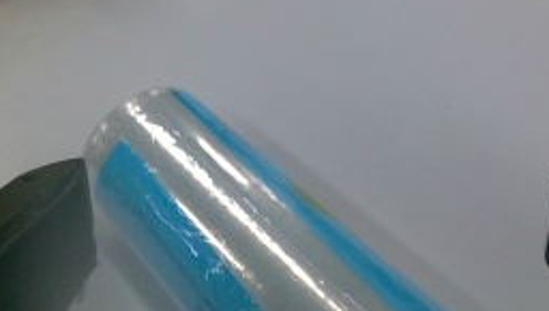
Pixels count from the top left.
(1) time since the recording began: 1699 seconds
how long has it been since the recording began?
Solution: it's been 1699 seconds since the recording began.
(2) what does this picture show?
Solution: a shiny, plastic-wrapped cylinder with blue and silvery-grey areas lies on a plain pale surface, with a dark gripper finger at the left edge.
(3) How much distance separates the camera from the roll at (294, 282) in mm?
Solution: About 129mm
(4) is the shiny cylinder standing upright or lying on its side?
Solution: it's lying on its side.
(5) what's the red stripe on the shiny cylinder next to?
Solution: the stripe on the cylinder isn't red, it's blue, and it runs beside a silvery-grey area.
